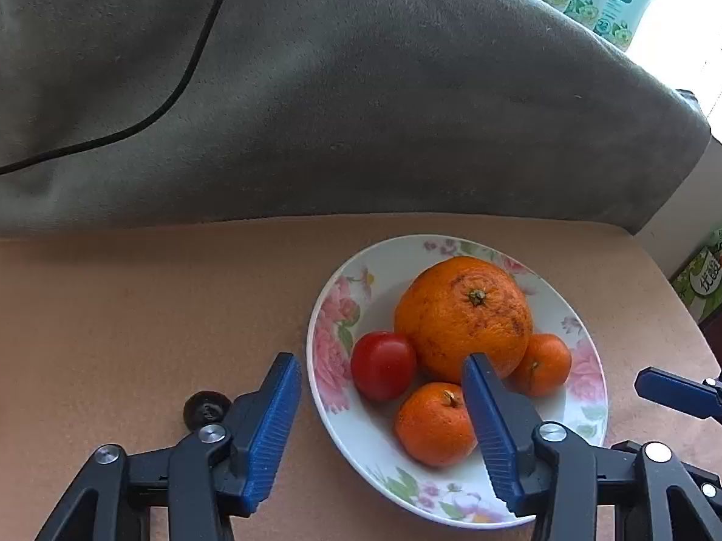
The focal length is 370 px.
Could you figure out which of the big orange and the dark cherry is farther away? That would be the big orange.
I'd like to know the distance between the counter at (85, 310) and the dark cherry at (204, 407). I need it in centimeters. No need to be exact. That's roughly 10cm.
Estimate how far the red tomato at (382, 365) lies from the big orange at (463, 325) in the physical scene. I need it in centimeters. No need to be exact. I'd say 4cm.
